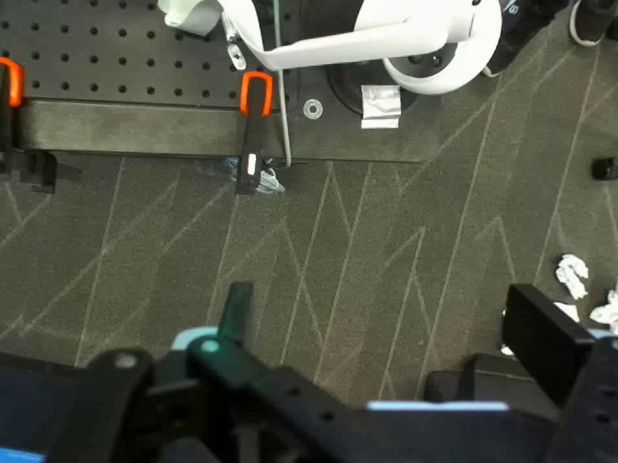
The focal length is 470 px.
I need to know: is the point at (x=403, y=245) over 3 meters from the camera? (yes/no)
Answer: No.
How far does the point at (x=372, y=145) lie from the point of view of this shot? In m, please. Just the number.
Answer: 0.75
Nearer to camera: the point at (x=140, y=203), or the point at (x=566, y=373)?
Answer: point at (x=566, y=373)
What's the as-the-crow-flies distance from the point at (x=372, y=145) to the point at (x=474, y=385)? In m, please. Just the number.
Answer: 0.86
What's the z-distance of the point at (x=474, y=385) from the camera? In m, please. Just the number.
Answer: 1.31
How far apart are the point at (x=611, y=232) and the point at (x=403, y=245) in real space, point to point? In m, please. Just the number.
Answer: 0.65
Tell me the distance from the viewpoint to the point at (x=611, y=232). In m, please. Just the number.
Answer: 1.45
How far away from the viewer does the point at (x=371, y=427) sit? In m, please. Just the number.
Answer: 0.08
